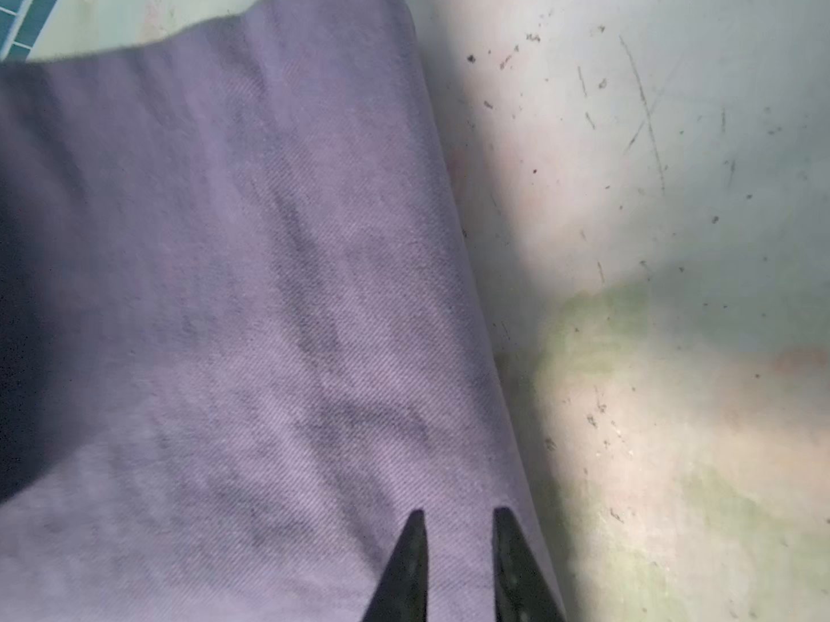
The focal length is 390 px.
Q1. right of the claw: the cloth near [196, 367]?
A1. no

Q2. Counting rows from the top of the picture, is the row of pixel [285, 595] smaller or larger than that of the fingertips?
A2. The row number is larger for pixel [285, 595].

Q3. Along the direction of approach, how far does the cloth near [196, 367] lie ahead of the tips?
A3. 4.4 cm ahead.

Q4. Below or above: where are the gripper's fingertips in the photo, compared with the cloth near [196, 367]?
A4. The gripper's fingertips appear below the cloth near [196, 367] in the photo.

